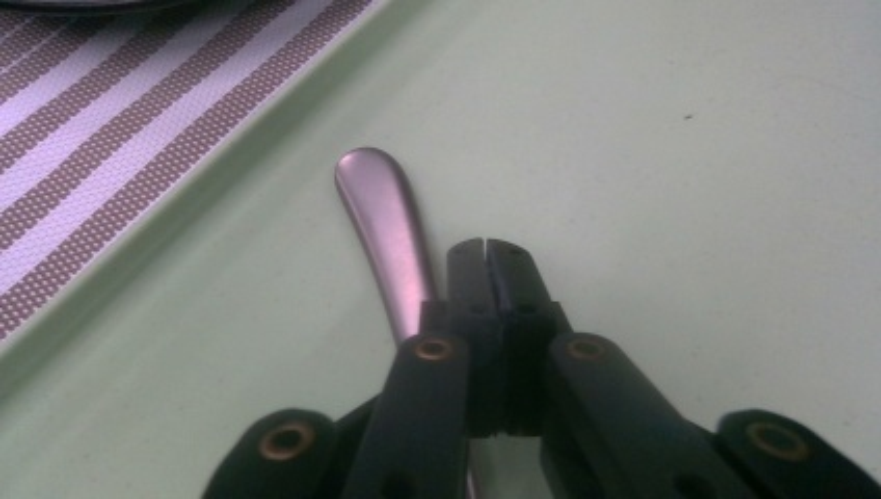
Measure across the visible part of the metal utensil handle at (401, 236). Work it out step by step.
Actual size ≈ 1.6 cm
Endpoints: (365, 251), (421, 229)
Size in the image = √((421 - 365)² + (251 - 229)²) = 60 px
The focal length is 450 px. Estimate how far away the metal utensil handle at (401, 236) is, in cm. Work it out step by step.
Depth = focal length × actual size / size in the image = 450 × 1.6 / 60 = 12.0 cm
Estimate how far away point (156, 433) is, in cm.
10.8
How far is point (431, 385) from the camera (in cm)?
6.3
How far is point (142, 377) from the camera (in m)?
0.112
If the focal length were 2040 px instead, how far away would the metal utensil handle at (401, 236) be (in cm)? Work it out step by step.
Depth = focal length × actual size / size in the image = 2040 × 1.6 / 60 = 54.4 cm
